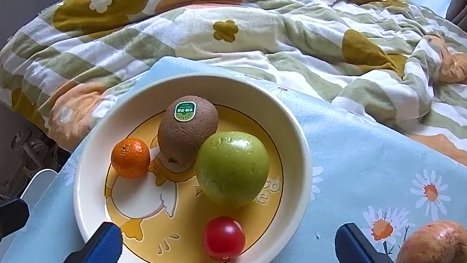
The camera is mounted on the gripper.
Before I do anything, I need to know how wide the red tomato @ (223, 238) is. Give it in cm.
3 centimeters.
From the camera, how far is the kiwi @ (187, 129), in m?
0.21 meters.
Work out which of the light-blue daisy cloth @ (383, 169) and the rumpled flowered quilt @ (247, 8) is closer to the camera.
The light-blue daisy cloth.
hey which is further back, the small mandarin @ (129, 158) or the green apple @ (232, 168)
The small mandarin.
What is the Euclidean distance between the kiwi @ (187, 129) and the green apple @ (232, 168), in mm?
60 millimeters.
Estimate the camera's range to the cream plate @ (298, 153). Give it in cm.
19 centimeters.
